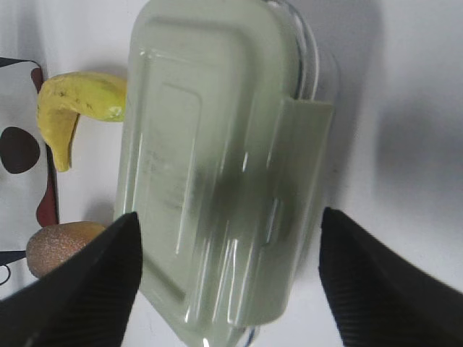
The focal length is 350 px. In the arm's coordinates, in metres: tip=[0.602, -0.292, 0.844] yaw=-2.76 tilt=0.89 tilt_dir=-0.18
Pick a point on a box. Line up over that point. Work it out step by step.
Box: at (217, 181)
Going straight down, the gripper lands at: (229, 234)
Error right in the picture ~ -0.003 m
Error up in the picture ~ 0.019 m
Picture right, in the arm's axes = (cos(yaw), sin(yaw)) = (cos(-2.76), sin(-2.76)) = (-0.928, -0.372)
Picture up, in the arm's axes = (-sin(yaw), cos(yaw)) = (0.372, -0.928)
Move = error right * picture right + error up * picture up = -0.003 * (-0.928, -0.372) + 0.019 * (0.372, -0.928) = (0.010, -0.017) m
Goal = tip + move = (0.602, -0.292) + (0.010, -0.017) = (0.612, -0.309) m
Distance to move = sqrt(0.010**2 + (-0.017)**2) = 0.01972 m
Already lined up (within 0.02 m)? 0.01972 < 0.02, so yes
